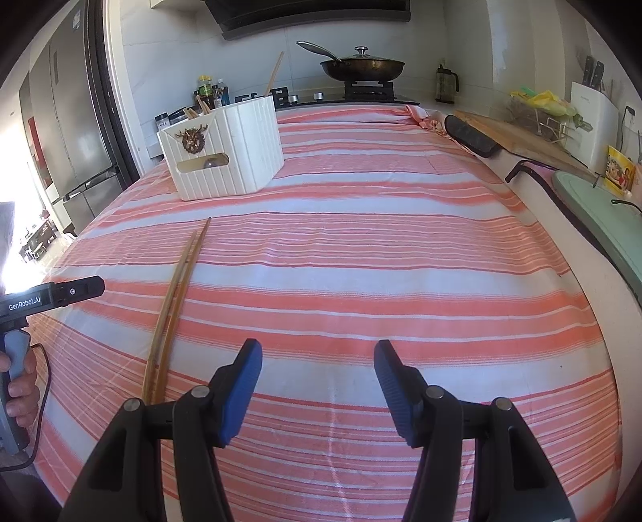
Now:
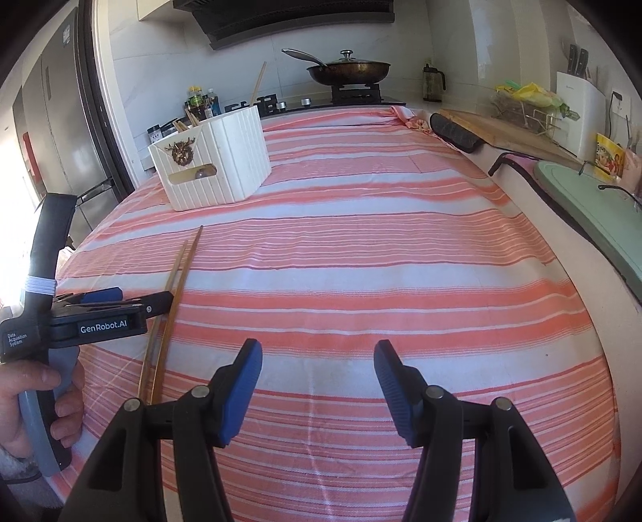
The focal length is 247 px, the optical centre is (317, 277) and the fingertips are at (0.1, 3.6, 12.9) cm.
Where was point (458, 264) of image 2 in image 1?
[478, 270]
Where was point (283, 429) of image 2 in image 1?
[302, 439]
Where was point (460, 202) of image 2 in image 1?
[478, 207]
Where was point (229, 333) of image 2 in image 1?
[240, 334]
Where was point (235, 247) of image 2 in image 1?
[247, 241]
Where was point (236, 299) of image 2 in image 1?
[248, 297]
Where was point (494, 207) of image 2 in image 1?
[511, 214]
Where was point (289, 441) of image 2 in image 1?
[309, 452]
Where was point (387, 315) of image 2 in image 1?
[409, 321]
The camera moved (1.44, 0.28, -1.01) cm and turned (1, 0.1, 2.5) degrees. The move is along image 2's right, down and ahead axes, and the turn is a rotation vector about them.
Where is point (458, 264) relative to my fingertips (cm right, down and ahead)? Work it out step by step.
Same point in image 1: (478, 270)
Lens distortion: too large to triangulate
Estimated depth: about 18.3 cm
Right of the camera: about 11.8 cm
Down from the camera: about -1.1 cm
From the fingertips = (right, down, depth) - fingertips = (11.8, -1.1, 18.3) - (0.1, 3.6, 12.9) = (11.7, -4.7, 5.4) cm
Between the fingers? no
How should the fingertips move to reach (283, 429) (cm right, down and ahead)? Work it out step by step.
Same point in image 1: (302, 439)
Lens distortion: too large to triangulate
Estimated depth: about 11.6 cm
Right of the camera: about -1.8 cm
Down from the camera: about 8.3 cm
From the fingertips = (right, down, depth) - fingertips = (-1.8, 8.3, 11.6) - (0.1, 3.6, 12.9) = (-1.9, 4.7, -1.3) cm
Between the fingers? no
